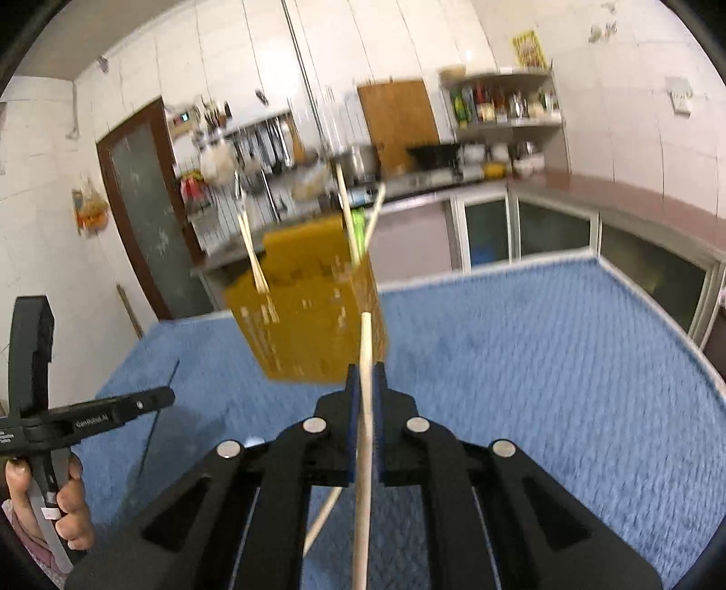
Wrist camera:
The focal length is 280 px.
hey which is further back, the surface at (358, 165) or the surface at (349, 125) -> the surface at (349, 125)
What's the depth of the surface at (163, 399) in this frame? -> 18.0 cm
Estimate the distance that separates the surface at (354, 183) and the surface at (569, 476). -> 128.9 cm
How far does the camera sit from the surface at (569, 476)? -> 13.8 cm
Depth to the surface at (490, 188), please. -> 112.4 cm
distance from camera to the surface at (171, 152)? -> 125.5 cm
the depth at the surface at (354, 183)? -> 122.1 cm
